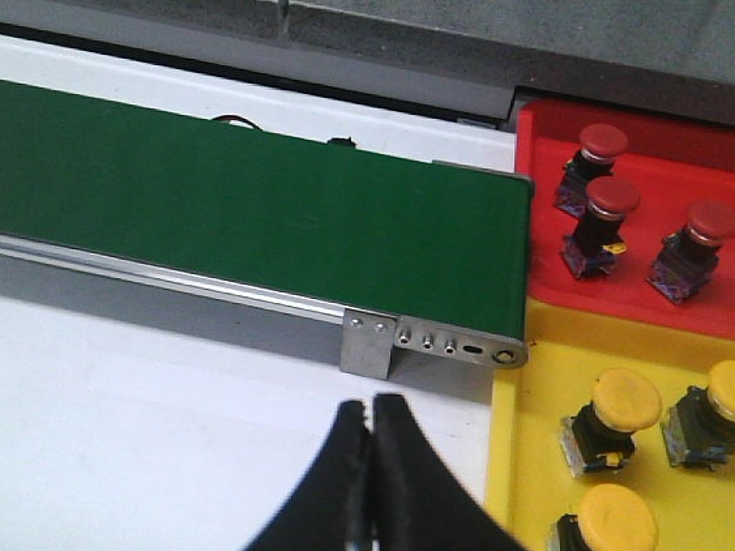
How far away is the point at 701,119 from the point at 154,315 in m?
0.50

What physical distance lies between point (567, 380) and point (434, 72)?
317 mm

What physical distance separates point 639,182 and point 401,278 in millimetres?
306

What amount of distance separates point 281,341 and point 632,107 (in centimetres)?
38.7

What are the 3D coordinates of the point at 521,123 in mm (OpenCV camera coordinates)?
(143, -141, 597)

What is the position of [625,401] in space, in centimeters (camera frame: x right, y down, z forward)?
(14.1, 6.9, 35.4)

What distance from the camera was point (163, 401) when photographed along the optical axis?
419 mm

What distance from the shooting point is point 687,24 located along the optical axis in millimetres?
609

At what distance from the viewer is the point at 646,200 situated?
577mm

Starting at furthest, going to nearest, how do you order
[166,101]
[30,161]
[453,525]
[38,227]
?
[166,101]
[30,161]
[38,227]
[453,525]

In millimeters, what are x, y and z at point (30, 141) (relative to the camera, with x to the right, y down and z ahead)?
(-241, -96, 463)

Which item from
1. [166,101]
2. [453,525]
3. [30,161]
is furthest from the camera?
[166,101]

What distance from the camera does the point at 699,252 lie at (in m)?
0.46

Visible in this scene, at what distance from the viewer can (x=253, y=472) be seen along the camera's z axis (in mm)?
393

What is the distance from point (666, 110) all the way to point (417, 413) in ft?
1.19

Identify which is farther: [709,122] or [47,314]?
[709,122]

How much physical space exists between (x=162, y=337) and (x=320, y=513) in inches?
15.69

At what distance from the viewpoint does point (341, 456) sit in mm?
91

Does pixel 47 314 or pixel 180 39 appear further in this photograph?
pixel 180 39

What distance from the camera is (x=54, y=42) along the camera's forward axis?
674mm

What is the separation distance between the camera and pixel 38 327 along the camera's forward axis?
448 millimetres

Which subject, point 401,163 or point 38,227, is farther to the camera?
point 401,163

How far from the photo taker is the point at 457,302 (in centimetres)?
40.0
